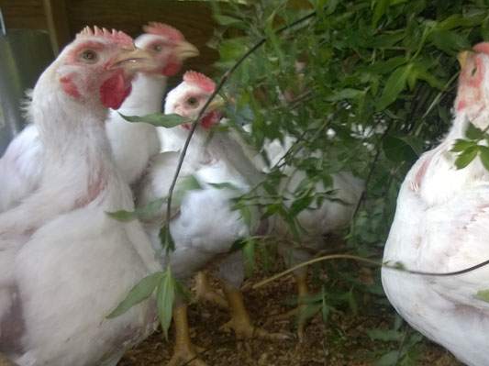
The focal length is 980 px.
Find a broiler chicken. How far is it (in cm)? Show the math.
Location: (146, 99)
Opposite edges: (122, 174), (170, 26)
Apparent size = √((170 − 122)² + (174 − 26)²) = 156 px
Real size ≈ 19.6 cm
Depth = focal length × real size ÷ apparent size = 980 × 19.6 ÷ 156 = 123.1 cm
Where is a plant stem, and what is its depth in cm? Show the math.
Location: (201, 115)
Opposite edges: (162, 243), (311, 12)
Apparent size = √((311 − 162)² + (243 − 12)²) = 275 px
Real size ≈ 24.4 cm
Depth = focal length × real size ÷ apparent size = 980 × 24.4 ÷ 275 = 87.0 cm
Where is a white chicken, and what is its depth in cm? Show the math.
Location: (311, 216)
Opposite edges: (293, 137), (302, 338)
Apparent size = √((302 − 293)² + (338 − 137)²) = 201 px
Real size ≈ 26.4 cm
Depth = focal length × real size ÷ apparent size = 980 × 26.4 ÷ 201 = 128.7 cm
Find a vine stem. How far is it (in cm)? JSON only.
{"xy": [400, 268], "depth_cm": 85.9}
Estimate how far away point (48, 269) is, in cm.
91.9
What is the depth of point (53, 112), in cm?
98.5
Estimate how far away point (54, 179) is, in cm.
97.7
